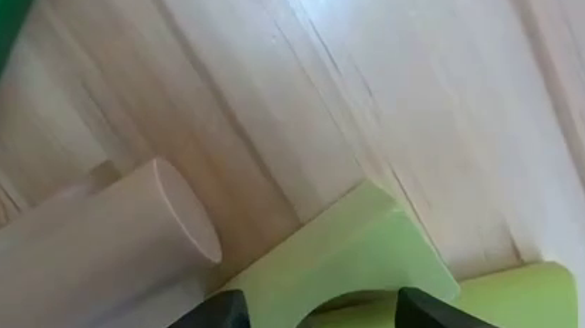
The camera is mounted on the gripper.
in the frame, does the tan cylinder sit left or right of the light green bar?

left

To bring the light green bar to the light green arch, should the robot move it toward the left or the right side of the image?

left

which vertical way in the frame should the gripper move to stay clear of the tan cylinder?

down

